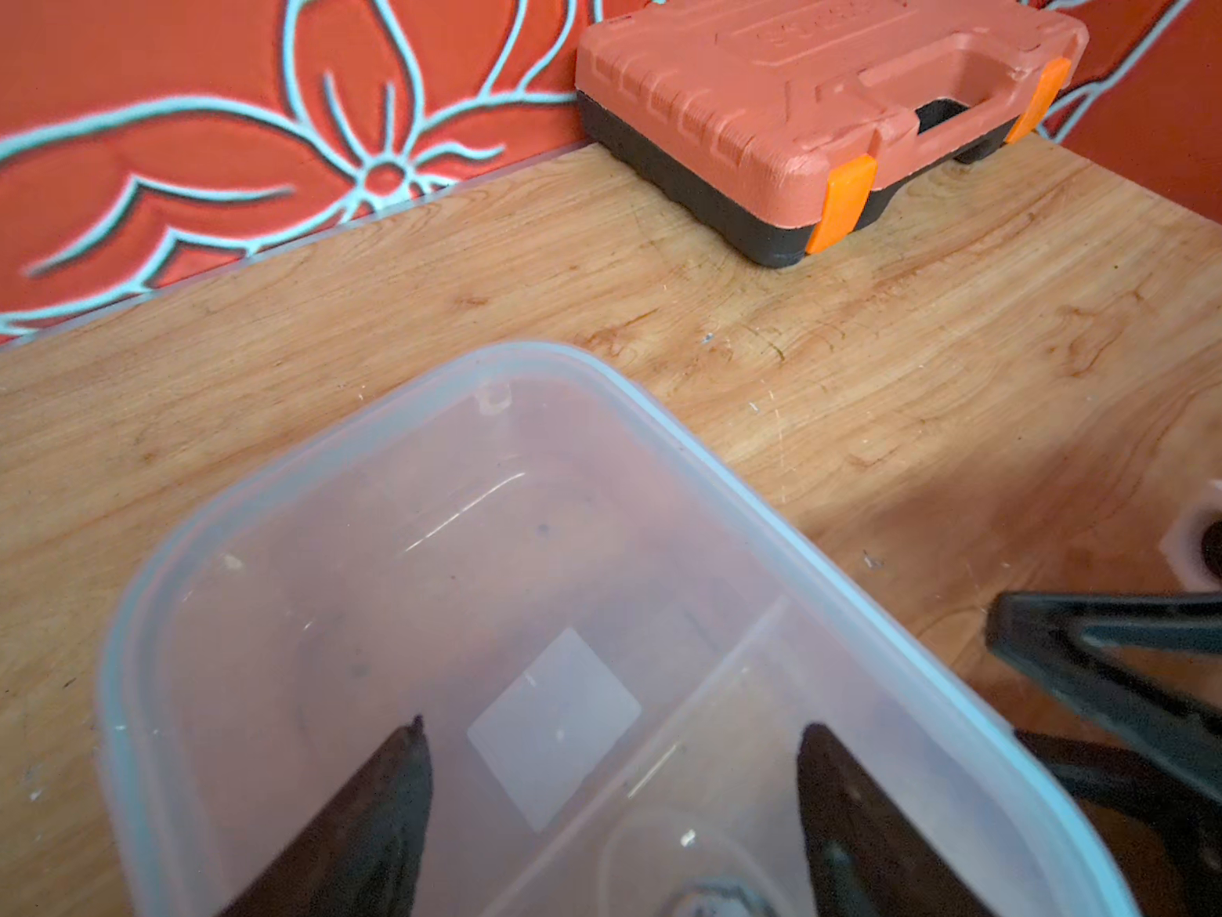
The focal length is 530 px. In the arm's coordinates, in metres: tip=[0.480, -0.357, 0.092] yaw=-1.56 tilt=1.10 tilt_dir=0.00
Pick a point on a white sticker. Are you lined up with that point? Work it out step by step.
White sticker: pixel (563, 713)
Spot straight below the gripper: (604, 795)
Offset right in the picture: about -0.013 m
Offset up in the picture: about 0.020 m
Picture right, in the arm's axes = (cos(yaw), sin(yaw)) = (cos(-1.56), sin(-1.56)) = (0.011, -1.000)
Picture up, in the arm's axes = (-sin(yaw), cos(yaw)) = (1.000, 0.011)
Move = offset right * picture right + offset up * picture up = -0.013 * (0.011, -1.000) + 0.020 * (1.000, 0.011) = (0.020, 0.013) m
New position = tip + move = (0.480, -0.357) + (0.020, 0.013) = (0.500, -0.344) m
Distance to move = sqrt(0.020^2 + 0.013^2) = 0.024 m
Lined up (within 0.02 m)? 0.024 >= 0.02, so no
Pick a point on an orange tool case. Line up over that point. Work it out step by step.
Orange tool case: pixel (778, 109)
Spot straight below the gripper: (604, 795)
Offset right in the picture: about 0.085 m
Offset up in the picture: about 0.268 m
Picture right, in the arm's axes = (cos(yaw), sin(yaw)) = (cos(-1.56), sin(-1.56)) = (0.011, -1.000)
Picture up, in the arm's axes = (-sin(yaw), cos(yaw)) = (1.000, 0.011)
Move = offset right * picture right + offset up * picture up = 0.085 * (0.011, -1.000) + 0.268 * (1.000, 0.011) = (0.269, -0.082) m
New position = tip + move = (0.480, -0.357) + (0.269, -0.082) = (0.749, -0.439) m
Distance to move = sqrt(0.269^2 + (-0.082)^2) = 0.281 m
Lined up already (within 0.02 m)? 0.281 >= 0.02, so no
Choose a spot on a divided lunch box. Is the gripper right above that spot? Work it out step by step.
Divided lunch box: pixel (500, 563)
Spot straight below the gripper: (604, 795)
Offset right in the picture: about -0.038 m
Offset up in the picture: about 0.068 m
Picture right, in the arm's axes = (cos(yaw), sin(yaw)) = (cos(-1.56), sin(-1.56)) = (0.011, -1.000)
Picture up, in the arm's axes = (-sin(yaw), cos(yaw)) = (1.000, 0.011)
Move = offset right * picture right + offset up * picture up = -0.038 * (0.011, -1.000) + 0.068 * (1.000, 0.011) = (0.068, 0.039) m
New position = tip + move = (0.480, -0.357) + (0.068, 0.039) = (0.548, -0.318) m
Distance to move = sqrt(0.068^2 + 0.039^2) = 0.078 m
Lined up (within 0.02 m)? 0.078 >= 0.02, so no
